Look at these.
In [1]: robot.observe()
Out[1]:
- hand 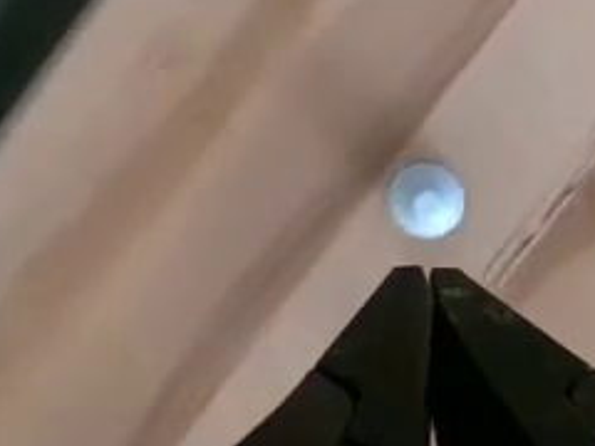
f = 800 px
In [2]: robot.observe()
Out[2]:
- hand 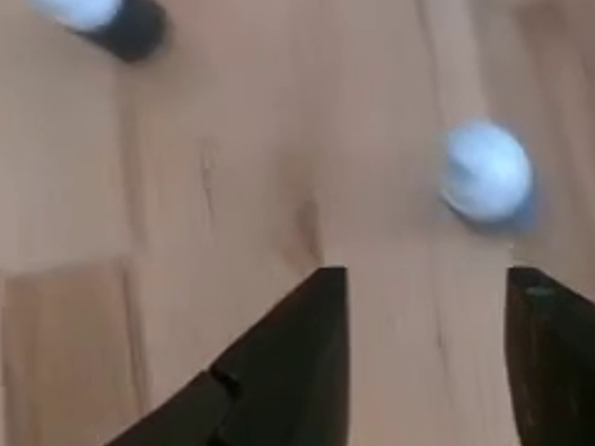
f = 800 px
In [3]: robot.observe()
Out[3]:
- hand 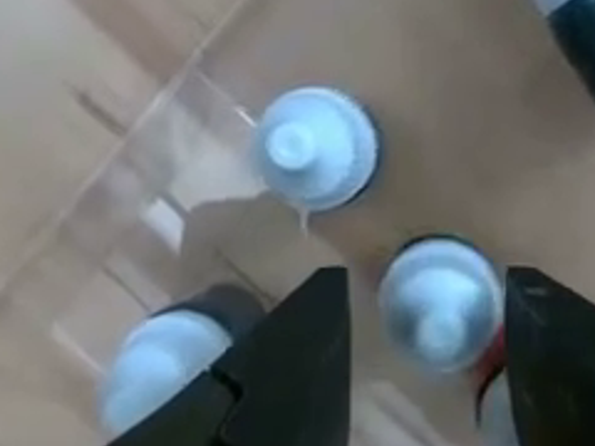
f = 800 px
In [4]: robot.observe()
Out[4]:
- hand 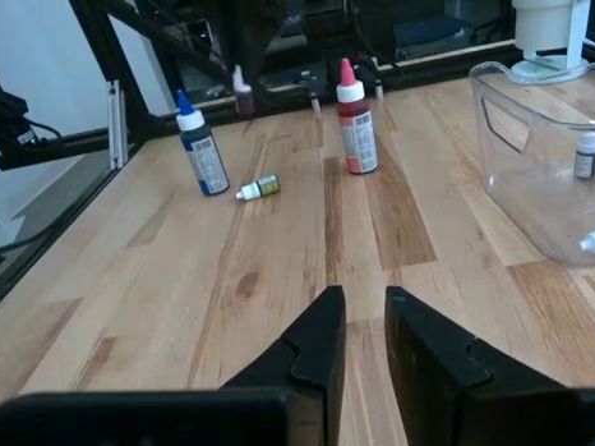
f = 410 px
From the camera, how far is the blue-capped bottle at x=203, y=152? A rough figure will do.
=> 47 cm
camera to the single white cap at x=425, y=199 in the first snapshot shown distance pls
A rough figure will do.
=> 19 cm
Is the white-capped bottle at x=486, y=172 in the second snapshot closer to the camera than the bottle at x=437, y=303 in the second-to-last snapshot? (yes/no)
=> no
